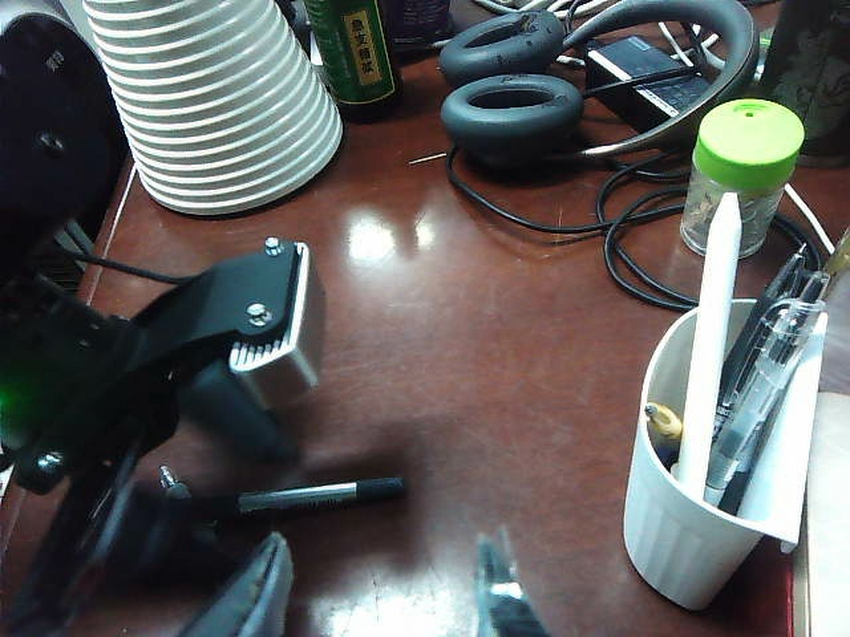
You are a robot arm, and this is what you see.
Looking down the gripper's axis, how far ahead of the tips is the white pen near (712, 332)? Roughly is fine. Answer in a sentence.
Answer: The axial distance from the jaws to the white pen near (712, 332) is 0.12 meters.
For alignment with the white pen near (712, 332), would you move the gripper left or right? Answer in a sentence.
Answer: To center on the white pen near (712, 332), the arm must translate right.
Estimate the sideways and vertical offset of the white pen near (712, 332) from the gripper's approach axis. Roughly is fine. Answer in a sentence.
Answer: The sideways and vertical offset from the gripper's axis to the white pen near (712, 332) is 0.11 meters right and 0.04 meters down.
